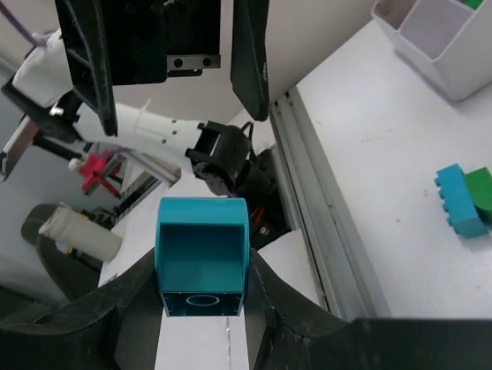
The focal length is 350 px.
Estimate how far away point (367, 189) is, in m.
0.432
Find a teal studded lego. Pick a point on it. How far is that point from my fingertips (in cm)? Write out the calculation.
Where the fingertips would meet: at (204, 254), depth ≈ 14.9 cm
Teal studded lego: at (464, 219), depth ≈ 29.8 cm
Forward = object depth - fingertip depth = 29.8 - 14.9 = 14.9 cm
Right of the fingertips ≈ 22.0 cm
Down from the fingertips ≈ -1.1 cm
Straight-line distance = √(forward² + right² + down²) = √(14.9² + 22.0² + (-1.1)²) = 26.6 cm
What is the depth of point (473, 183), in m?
0.307
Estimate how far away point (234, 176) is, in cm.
48.6
